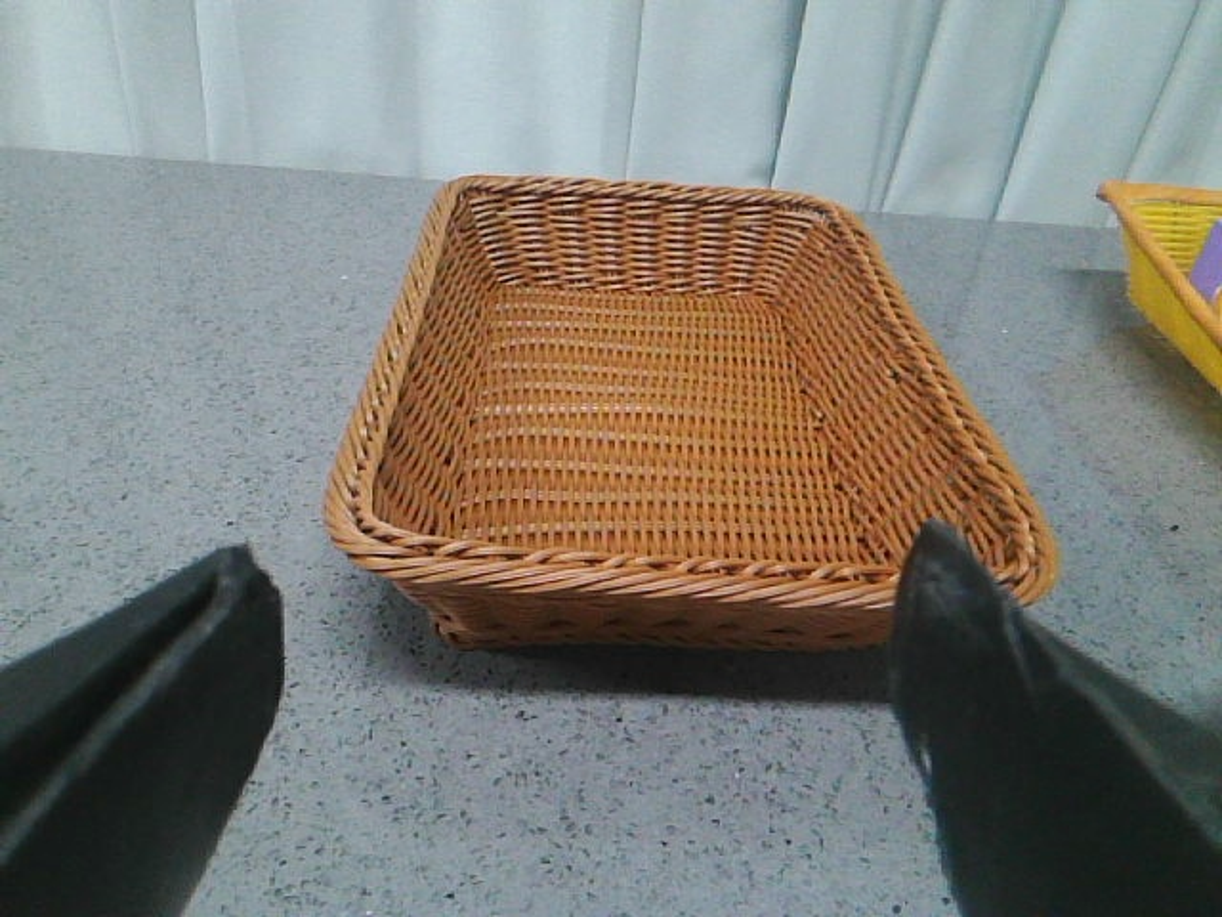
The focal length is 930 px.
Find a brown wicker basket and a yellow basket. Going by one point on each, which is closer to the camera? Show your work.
Brown wicker basket: pixel (659, 411), depth ≈ 45.9 cm
Yellow basket: pixel (1165, 218), depth ≈ 59.7 cm
Depths: 45.9 < 59.7
Closer to the camera: brown wicker basket
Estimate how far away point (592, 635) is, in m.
0.324
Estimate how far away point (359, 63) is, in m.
0.685
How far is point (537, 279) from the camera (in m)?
0.562
